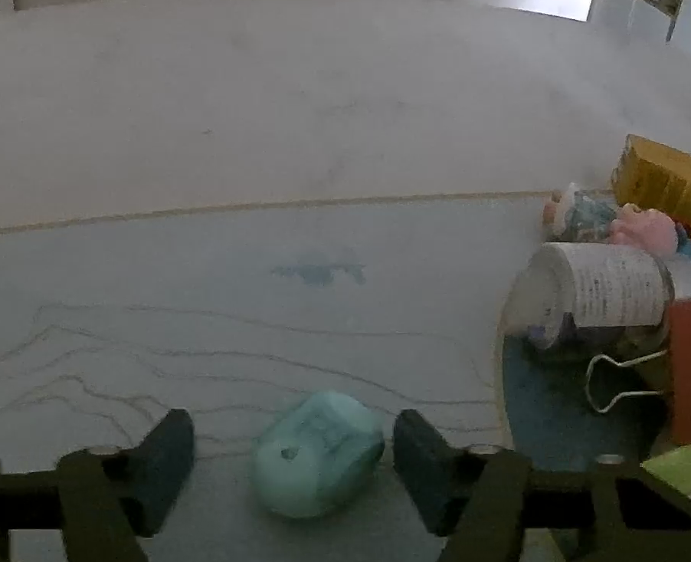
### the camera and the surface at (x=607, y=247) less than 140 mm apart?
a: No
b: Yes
a: No

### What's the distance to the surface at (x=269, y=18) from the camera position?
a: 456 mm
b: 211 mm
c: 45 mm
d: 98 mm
a: 456 mm

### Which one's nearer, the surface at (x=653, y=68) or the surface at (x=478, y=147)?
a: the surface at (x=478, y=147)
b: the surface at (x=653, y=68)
a: the surface at (x=478, y=147)

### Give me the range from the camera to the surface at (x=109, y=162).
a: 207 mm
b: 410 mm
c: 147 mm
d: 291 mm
d: 291 mm

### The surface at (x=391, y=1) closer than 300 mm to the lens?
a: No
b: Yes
a: No

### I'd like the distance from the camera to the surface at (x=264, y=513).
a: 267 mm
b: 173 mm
b: 173 mm

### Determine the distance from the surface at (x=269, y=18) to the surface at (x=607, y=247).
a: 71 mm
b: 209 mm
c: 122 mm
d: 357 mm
d: 357 mm

